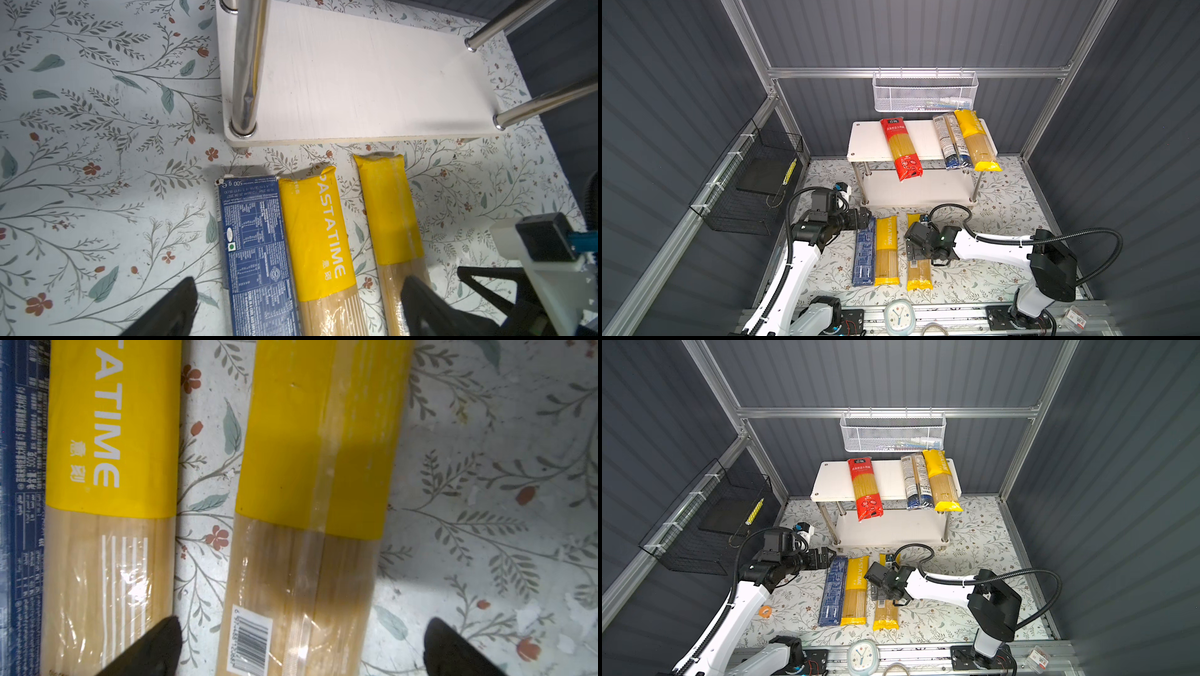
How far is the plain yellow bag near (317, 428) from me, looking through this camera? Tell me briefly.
Approximately 4.7 in.
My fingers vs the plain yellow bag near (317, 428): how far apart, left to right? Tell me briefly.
Approximately 0.3 in right.
